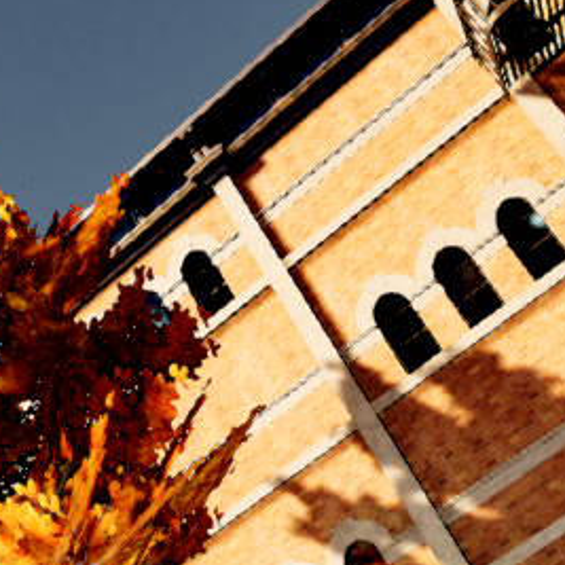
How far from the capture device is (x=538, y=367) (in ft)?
25.2

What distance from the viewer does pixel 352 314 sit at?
914cm

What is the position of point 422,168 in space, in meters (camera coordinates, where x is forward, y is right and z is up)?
(9.35, 1.91, 1.47)

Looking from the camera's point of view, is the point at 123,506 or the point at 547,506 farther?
the point at 547,506

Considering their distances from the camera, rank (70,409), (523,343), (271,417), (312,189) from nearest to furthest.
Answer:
(70,409) → (523,343) → (271,417) → (312,189)

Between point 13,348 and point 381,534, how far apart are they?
4690mm

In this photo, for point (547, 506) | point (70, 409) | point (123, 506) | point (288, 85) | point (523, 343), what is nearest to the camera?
point (123, 506)

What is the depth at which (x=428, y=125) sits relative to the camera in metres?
9.52

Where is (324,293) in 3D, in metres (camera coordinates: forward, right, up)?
(9.45, 0.62, -0.18)

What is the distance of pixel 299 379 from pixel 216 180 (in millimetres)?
3344

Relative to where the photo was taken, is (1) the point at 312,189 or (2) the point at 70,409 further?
(1) the point at 312,189

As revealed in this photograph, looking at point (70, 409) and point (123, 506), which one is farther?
point (70, 409)

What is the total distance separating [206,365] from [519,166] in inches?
199

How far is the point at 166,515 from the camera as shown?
501cm

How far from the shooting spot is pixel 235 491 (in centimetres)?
912

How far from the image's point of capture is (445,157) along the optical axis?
9.23 m

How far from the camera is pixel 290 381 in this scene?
9.26m

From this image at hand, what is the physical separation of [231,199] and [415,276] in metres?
3.10

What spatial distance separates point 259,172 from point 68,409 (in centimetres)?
536

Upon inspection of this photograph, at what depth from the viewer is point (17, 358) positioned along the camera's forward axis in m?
5.59

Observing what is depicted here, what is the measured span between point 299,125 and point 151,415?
6.37m

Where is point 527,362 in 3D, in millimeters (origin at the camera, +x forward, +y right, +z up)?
(7750, 2943, -937)

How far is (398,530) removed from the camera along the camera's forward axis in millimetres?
7829
